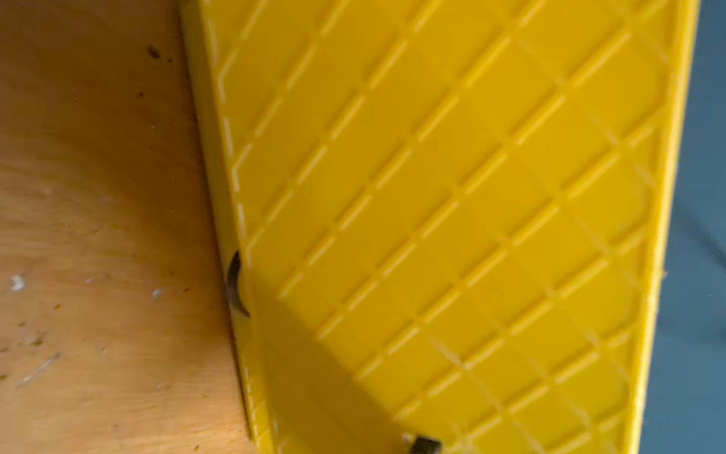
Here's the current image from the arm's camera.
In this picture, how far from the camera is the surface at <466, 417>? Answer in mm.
~96 mm
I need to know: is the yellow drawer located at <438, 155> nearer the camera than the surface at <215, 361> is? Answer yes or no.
Yes
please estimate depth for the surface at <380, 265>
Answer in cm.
~9.4 cm
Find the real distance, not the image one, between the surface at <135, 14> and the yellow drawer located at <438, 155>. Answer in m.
~0.133 m
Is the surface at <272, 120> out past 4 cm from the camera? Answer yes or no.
Yes
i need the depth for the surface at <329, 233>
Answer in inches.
~3.8 in
